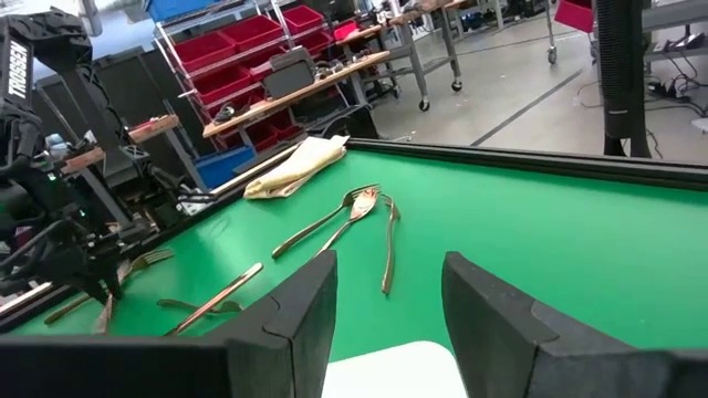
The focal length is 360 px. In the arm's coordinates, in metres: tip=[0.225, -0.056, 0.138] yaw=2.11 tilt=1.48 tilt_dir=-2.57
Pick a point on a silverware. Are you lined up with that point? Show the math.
Silverware: at (394, 216)
Spot straight below the gripper: below the image
Error right in the image ≈ -0.025 m
Error up in the image ≈ 0.293 m
Image right, in the arm's axes = (cos(yaw), sin(yaw)) = (cos(2.11), sin(2.11)) = (-0.513, 0.858)
Image up, in the arm's axes = (-sin(yaw), cos(yaw)) = (-0.858, -0.513)
Move = error right × image right + error up × image up = -0.025 × (-0.513, 0.858) + 0.293 × (-0.858, -0.513) = (-0.239, -0.172) m
New position = tip + move = (0.225, -0.056) + (-0.239, -0.172) = (-0.014, -0.228) m
Length of the move = √((-0.239)² + (-0.172)²) = 0.294 m
Lined up (within 0.02 m)? 0.294 ≥ 0.02, so no
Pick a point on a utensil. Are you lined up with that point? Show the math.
Utensil: at (347, 200)
Spot straight below the gripper: below the image
Error right in the image ≈ -0.085 m
Error up in the image ≈ 0.370 m
Image right, in the arm's axes = (cos(yaw), sin(yaw)) = (cos(2.11), sin(2.11)) = (-0.513, 0.858)
Image up, in the arm's axes = (-sin(yaw), cos(yaw)) = (-0.858, -0.513)
Move = error right × image right + error up × image up = -0.085 × (-0.513, 0.858) + 0.370 × (-0.858, -0.513) = (-0.274, -0.263) m
New position = tip + move = (0.225, -0.056) + (-0.274, -0.263) = (-0.049, -0.319) m
Length of the move = √((-0.274)² + (-0.263)²) = 0.380 m
Lined up (within 0.02 m)? 0.380 ≥ 0.02, so no
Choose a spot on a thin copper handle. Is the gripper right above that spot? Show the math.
Thin copper handle: at (254, 270)
Spot straight below the gripper: below the image
Error right in the image ≈ -0.202 m
Error up in the image ≈ 0.261 m
Image right, in the arm's axes = (cos(yaw), sin(yaw)) = (cos(2.11), sin(2.11)) = (-0.513, 0.858)
Image up, in the arm's axes = (-sin(yaw), cos(yaw)) = (-0.858, -0.513)
Move = error right × image right + error up × image up = -0.202 × (-0.513, 0.858) + 0.261 × (-0.858, -0.513) = (-0.120, -0.307) m
New position = tip + move = (0.225, -0.056) + (-0.120, -0.307) = (0.105, -0.363) m
Length of the move = √((-0.120)² + (-0.307)²) = 0.330 m
Lined up (within 0.02 m)? 0.330 ≥ 0.02, so no
